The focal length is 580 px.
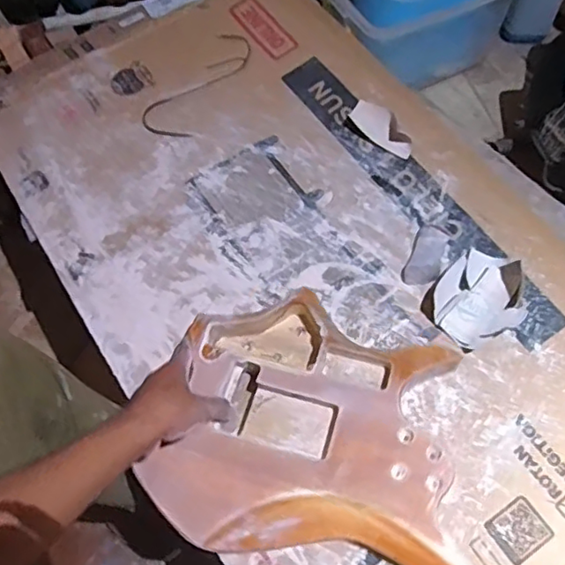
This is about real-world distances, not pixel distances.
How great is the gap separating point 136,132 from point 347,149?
294mm

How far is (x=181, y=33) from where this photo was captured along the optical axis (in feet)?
2.937

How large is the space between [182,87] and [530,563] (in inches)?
29.05

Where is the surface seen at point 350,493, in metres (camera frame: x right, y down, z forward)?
(0.066, 0.205, 0.554)

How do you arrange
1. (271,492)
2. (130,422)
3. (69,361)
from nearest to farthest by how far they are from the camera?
(130,422) < (271,492) < (69,361)

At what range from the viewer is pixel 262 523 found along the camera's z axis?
0.549 m

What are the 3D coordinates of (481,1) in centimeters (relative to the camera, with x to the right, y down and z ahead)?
(42.9, -60.1, 127.3)

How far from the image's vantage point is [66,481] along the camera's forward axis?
1.396 feet

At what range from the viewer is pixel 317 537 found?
1.814 feet

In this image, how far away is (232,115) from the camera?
0.826 meters

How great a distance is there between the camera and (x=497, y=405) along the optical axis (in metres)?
0.622

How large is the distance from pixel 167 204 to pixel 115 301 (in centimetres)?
14.7

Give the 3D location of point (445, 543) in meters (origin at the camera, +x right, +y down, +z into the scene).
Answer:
(0.152, 0.243, 0.524)

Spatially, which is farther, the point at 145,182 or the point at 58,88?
the point at 58,88

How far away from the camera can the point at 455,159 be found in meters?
0.765

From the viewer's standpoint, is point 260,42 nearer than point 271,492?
No

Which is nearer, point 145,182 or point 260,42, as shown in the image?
point 145,182

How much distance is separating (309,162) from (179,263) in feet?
0.723

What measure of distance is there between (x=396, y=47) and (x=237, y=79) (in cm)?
55.6

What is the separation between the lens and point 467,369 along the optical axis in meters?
0.643

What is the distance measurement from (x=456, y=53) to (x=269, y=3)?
2.056 feet

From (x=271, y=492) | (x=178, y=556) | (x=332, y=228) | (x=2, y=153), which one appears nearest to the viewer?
(x=271, y=492)

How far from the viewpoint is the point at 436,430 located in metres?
0.616
